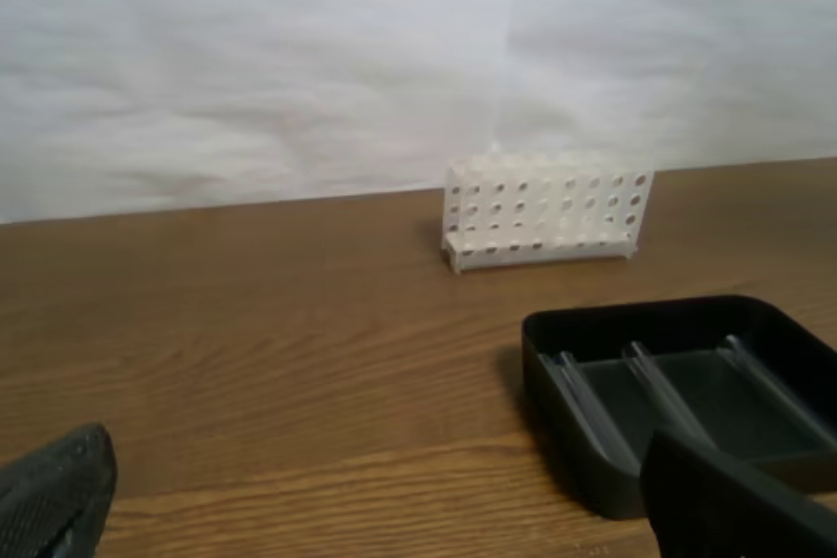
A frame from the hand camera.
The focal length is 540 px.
- In this wrist-cam shot, is the black tray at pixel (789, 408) on the left or the right side of the fingers?
- I'd say right.
